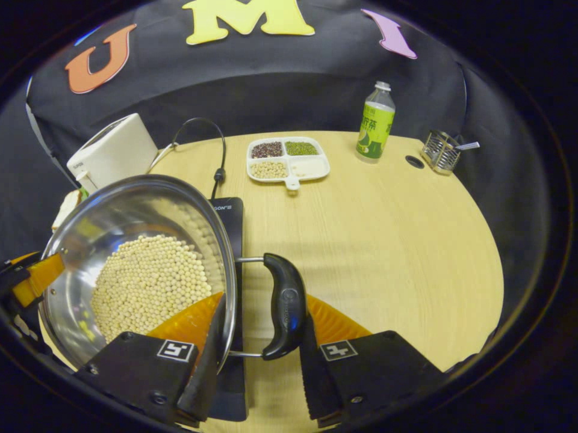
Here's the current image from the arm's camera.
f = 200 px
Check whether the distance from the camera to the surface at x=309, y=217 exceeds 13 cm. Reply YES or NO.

YES.

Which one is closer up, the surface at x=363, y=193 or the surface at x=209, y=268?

surface at x=209, y=268

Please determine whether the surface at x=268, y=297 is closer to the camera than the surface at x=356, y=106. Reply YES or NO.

YES.

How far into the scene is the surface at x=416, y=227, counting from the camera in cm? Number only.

29.1

